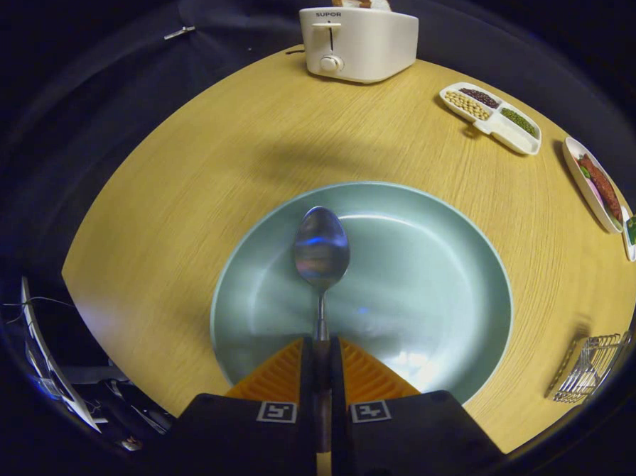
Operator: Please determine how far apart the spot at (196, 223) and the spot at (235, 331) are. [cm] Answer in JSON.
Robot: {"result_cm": 11.5}
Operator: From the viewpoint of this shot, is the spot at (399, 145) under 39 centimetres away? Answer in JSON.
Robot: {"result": true}
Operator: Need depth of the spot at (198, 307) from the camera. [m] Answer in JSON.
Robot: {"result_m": 0.157}
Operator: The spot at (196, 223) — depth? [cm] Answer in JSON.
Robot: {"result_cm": 18.7}
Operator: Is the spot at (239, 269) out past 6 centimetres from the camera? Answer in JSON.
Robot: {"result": true}
